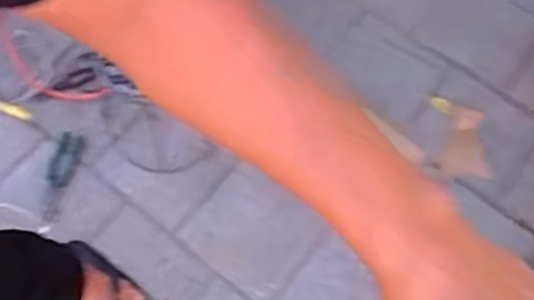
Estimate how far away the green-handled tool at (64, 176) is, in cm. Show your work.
Opposite edges: (79, 134), (43, 220)
Real span across the view ≈ 21.0 cm
Span in the image = √((79 - 43)² + (220 - 134)²) = 93 px
Focal length ≈ 670 px
Distance = focal length · real span / span in the image = 670 · 21.0 / 93 = 151.3 cm
